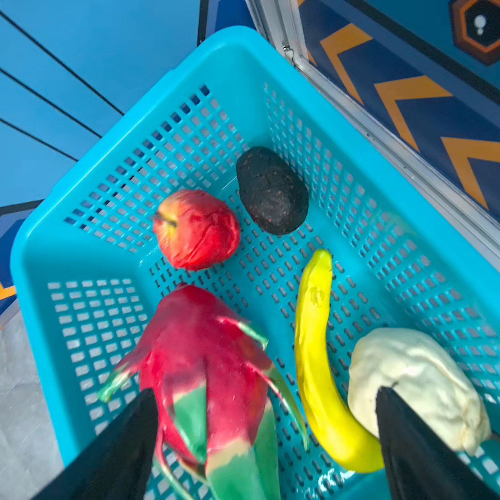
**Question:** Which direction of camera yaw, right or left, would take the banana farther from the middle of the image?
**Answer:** left

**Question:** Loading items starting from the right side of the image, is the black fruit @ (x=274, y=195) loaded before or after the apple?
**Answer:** before

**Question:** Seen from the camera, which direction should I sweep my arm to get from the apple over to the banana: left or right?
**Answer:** right

